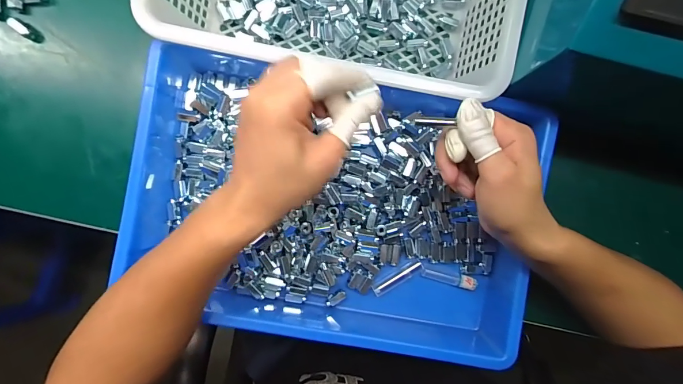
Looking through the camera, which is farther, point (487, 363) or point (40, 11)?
point (40, 11)

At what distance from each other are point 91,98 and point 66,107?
26mm

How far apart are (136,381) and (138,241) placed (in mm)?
119

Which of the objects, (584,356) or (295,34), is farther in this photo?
(584,356)

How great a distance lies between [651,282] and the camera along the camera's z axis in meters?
0.31

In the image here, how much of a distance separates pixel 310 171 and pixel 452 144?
0.11 m

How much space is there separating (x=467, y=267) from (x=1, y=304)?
1.29m

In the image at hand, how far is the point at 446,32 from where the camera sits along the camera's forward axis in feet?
1.29

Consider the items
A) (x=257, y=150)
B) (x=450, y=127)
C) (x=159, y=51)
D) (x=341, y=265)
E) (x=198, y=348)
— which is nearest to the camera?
(x=257, y=150)

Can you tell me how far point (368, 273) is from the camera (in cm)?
38.2

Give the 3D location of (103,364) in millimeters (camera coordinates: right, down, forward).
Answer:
(-167, 122, 265)

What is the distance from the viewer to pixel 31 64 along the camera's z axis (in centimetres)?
39.2

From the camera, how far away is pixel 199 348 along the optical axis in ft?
1.74

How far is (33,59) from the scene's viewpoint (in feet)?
1.28

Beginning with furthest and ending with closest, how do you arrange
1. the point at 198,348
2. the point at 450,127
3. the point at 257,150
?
the point at 198,348
the point at 450,127
the point at 257,150

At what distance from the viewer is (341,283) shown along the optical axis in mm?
385

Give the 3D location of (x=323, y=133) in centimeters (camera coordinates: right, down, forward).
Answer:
(-1.2, -4.0, 25.6)

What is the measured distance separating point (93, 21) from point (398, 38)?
31.6cm

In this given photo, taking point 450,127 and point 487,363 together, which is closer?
point 450,127

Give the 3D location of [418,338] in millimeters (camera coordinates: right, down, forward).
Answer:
(83, 158, 394)

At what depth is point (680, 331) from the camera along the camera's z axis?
11.81 inches

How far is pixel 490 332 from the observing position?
369mm

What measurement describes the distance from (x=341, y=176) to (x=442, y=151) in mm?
127
